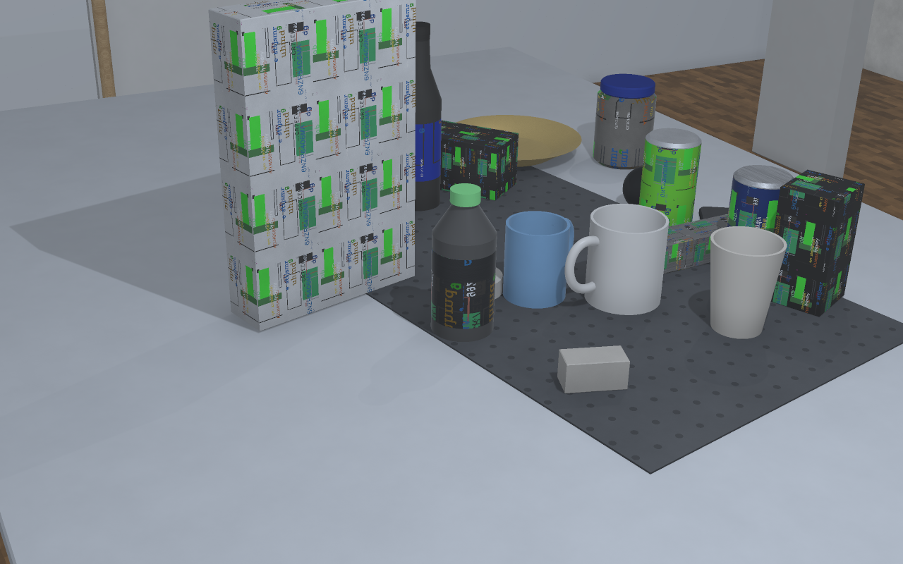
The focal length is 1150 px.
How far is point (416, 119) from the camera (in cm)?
140.2
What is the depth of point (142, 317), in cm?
118.9
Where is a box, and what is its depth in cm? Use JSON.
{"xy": [314, 151], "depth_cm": 112.9}
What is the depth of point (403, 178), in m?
1.220
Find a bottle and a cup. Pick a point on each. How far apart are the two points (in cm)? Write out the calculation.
Bottle: at (463, 268), depth ≈ 111.4 cm
Cup: at (743, 278), depth ≈ 112.9 cm
Offset across the image ≈ 27.5 cm
Depth offset = 112.9 - 111.4 = 1.5 cm
Total distance = √(offset across the image² + depth offset²) = √(27.5² + 1.5²) = 27.5 cm
